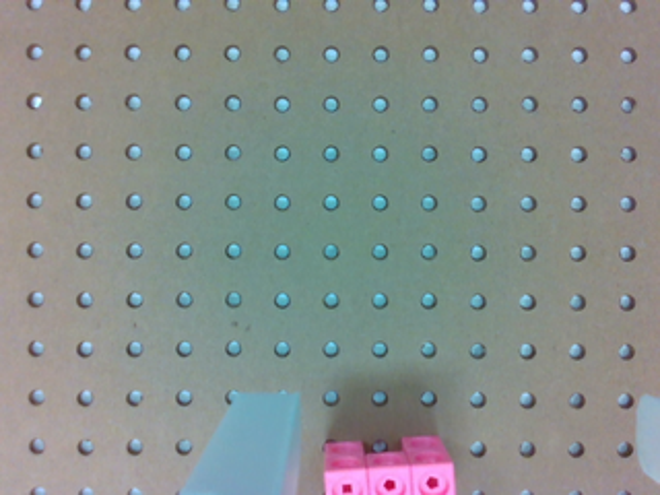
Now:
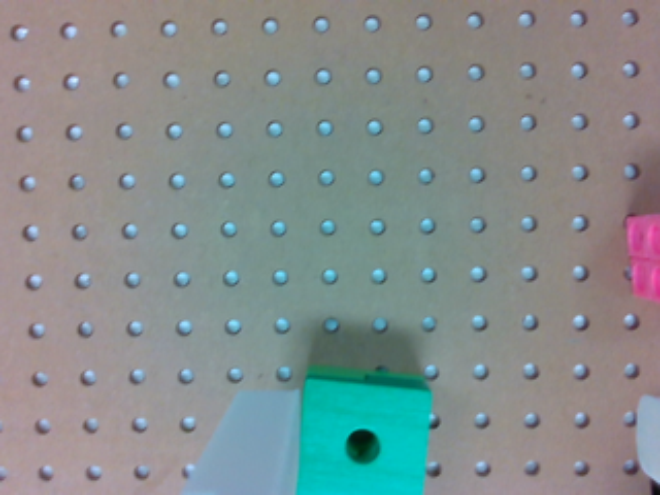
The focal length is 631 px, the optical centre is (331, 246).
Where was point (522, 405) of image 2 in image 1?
out of view
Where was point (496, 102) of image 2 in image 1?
[202, 328]
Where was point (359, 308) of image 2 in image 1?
out of view
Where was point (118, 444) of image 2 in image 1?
out of view
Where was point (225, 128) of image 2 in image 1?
out of view
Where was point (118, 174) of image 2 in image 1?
out of view
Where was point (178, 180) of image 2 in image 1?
out of view
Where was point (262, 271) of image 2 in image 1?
out of view
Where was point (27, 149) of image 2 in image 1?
out of view
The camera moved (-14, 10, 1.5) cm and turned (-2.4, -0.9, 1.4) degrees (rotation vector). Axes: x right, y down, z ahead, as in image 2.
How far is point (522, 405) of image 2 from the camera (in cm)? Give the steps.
Match in image 1: out of view, so can't triangulate
Depth ≈ 31.8 cm
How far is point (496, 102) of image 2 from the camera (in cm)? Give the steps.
Match in image 1: (202, 328)
Lens distortion: small
Corrected for the turn = (202, 328) rotated by (2.4, 0.9, -1.4) degrees = (215, 304)
Shift in x = 215 - 496 = -281 px
Pixels from centre = 215 - 331 = -116 px
Depth = (focal length · move right - pixels from centre · move ahead) / shift = (631 · (-14) - (-116) · 1.5) / (-281) = (-8834 - (-174)) / (-281) = -8660 / (-281) = 30.8 cm
